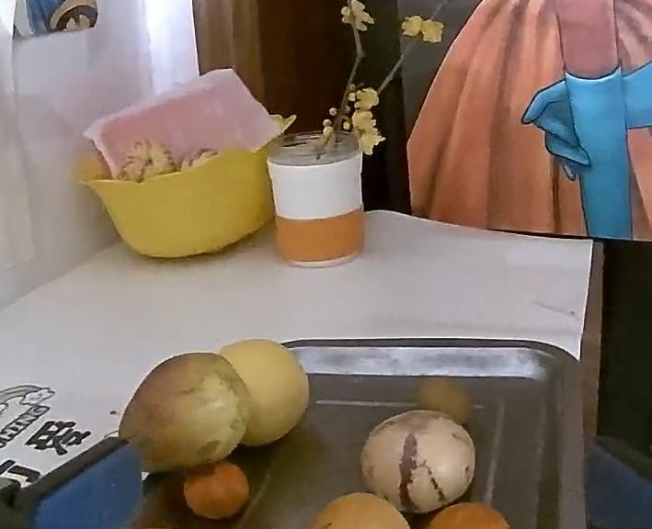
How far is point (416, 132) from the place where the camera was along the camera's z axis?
2.957 ft

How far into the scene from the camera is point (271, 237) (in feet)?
2.262

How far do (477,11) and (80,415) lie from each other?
674 mm

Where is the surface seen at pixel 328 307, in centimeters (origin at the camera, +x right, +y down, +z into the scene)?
(0.2, 3.2, 52.1)

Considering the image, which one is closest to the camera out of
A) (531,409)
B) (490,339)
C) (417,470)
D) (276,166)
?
(417,470)

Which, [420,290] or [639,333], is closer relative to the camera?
[420,290]

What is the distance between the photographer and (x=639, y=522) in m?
0.098

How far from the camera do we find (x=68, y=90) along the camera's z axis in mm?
641

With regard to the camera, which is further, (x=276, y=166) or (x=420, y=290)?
(x=276, y=166)

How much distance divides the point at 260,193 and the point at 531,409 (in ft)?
1.159

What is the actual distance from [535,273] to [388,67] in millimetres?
439

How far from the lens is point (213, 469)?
305 mm

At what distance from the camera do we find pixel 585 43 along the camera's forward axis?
0.775 m

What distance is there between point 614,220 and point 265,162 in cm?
48.0

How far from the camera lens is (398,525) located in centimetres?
23.6

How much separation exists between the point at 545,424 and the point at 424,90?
2.040ft

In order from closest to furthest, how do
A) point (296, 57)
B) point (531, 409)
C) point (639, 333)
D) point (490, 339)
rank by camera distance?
point (531, 409) → point (490, 339) → point (296, 57) → point (639, 333)

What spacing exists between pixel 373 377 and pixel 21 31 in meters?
0.451

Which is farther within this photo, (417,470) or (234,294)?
(234,294)

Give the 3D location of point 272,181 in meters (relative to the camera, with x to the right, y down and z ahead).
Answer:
(-0.047, -0.072, 0.598)

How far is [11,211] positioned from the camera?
1.898 feet

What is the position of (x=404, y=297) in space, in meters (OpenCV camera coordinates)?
(0.060, 0.025, 0.529)

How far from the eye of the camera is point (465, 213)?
0.917 meters
